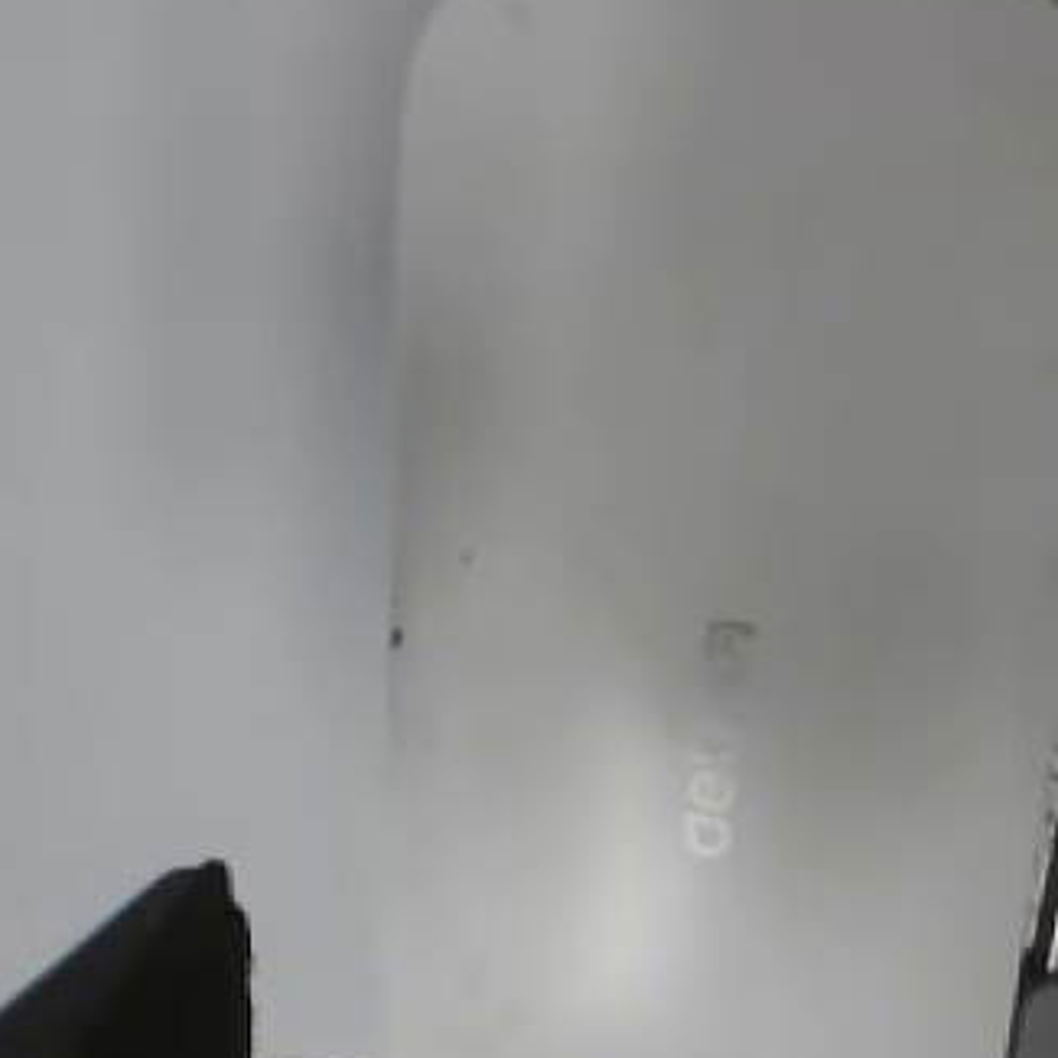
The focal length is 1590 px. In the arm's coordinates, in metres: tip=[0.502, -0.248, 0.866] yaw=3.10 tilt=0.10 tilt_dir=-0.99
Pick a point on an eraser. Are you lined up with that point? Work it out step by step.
Eraser: pixel (750, 590)
Where the gripper would land: (676, 745)
Gap right in the image ≈ 0.006 m
Gap up in the image ≈ 0.015 m
Image right, in the arm's axes = (cos(yaw), sin(yaw)) = (cos(3.10), sin(3.10)) = (-0.999, 0.042)
Image up, in the arm's axes = (-sin(yaw), cos(yaw)) = (-0.042, -0.999)
Move = gap right × image right + gap up × image up = 0.006 × (-0.999, 0.042) + 0.015 × (-0.042, -0.999) = (-0.007, -0.015) m
Goal = tip + move = (0.502, -0.248) + (-0.007, -0.015) = (0.495, -0.263) m
Length of the move = √((-0.007)² + (-0.015)²) = 0.017 m
Lined up (within 0.02 m)? 0.017 < 0.02, so yes
